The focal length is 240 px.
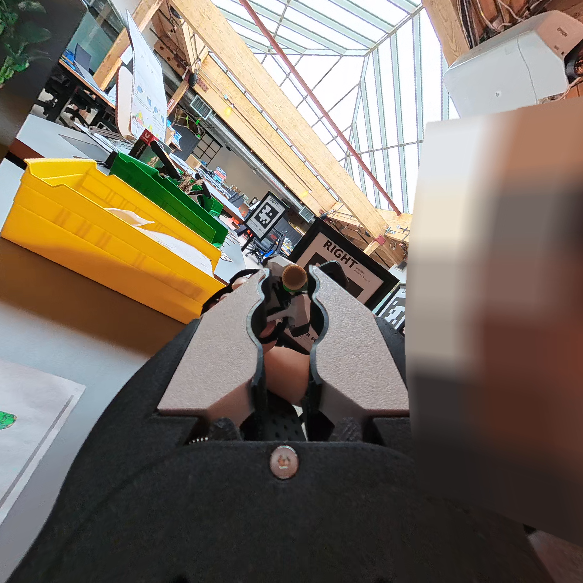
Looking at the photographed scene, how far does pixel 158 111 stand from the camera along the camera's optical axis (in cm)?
114.8

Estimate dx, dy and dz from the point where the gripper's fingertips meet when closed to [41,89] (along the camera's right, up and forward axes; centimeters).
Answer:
(-24.7, 18.6, 9.0)

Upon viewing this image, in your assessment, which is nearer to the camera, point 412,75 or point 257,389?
point 257,389

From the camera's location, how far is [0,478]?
14.9 centimetres

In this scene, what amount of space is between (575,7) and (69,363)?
303.4 cm

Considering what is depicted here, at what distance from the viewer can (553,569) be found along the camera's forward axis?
0.663ft

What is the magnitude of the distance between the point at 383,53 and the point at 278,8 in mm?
2300

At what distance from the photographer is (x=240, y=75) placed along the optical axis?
4849 millimetres

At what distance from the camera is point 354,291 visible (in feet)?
1.986

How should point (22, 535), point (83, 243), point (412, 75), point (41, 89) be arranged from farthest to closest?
point (412, 75)
point (83, 243)
point (41, 89)
point (22, 535)

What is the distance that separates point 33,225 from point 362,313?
40.3cm

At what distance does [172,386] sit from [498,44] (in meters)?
2.433

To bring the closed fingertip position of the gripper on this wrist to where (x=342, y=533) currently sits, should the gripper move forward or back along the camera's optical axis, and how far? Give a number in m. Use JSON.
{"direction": "back", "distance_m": 0.112}

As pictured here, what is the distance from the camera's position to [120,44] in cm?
390.9

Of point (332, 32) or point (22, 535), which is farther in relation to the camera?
point (332, 32)

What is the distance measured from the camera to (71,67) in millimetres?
2803

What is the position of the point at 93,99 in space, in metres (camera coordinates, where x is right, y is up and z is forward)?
(-2.655, 2.573, 3.282)

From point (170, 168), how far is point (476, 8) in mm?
2549

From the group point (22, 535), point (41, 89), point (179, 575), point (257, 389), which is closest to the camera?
point (179, 575)

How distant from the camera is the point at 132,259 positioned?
1.133ft

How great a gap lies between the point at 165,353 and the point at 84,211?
33.0 cm

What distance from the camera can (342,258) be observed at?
0.602 meters

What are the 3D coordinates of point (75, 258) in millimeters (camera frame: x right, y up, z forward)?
(-288, 44, 326)

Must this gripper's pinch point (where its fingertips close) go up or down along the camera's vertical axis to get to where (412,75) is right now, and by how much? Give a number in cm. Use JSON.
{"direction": "up", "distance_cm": 389.3}

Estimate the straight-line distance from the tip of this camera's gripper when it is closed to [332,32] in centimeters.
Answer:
712.7

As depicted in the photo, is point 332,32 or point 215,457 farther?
point 332,32

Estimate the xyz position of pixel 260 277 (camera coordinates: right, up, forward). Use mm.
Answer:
(-15, 7, 120)
